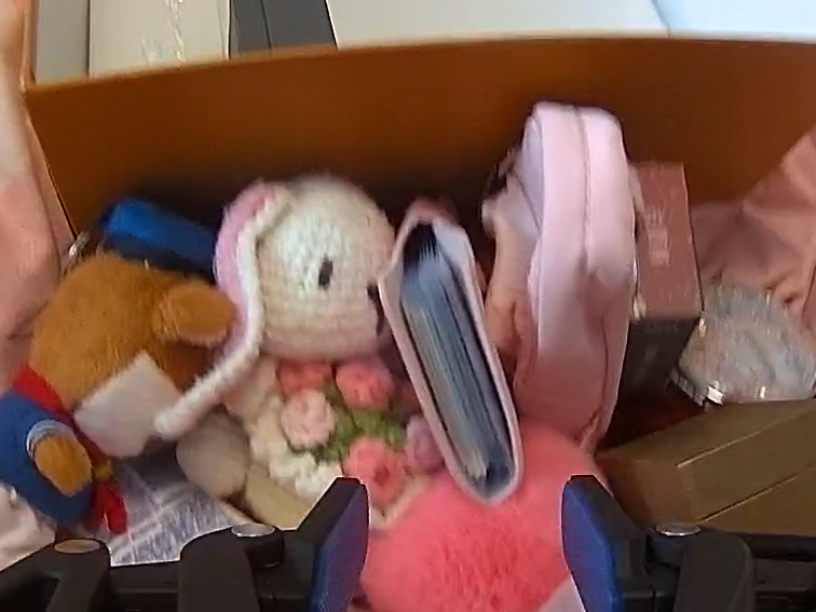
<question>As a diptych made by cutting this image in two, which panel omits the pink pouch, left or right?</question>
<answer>Left</answer>
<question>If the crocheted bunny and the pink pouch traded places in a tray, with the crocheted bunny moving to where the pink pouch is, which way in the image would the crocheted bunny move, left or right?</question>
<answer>Right</answer>
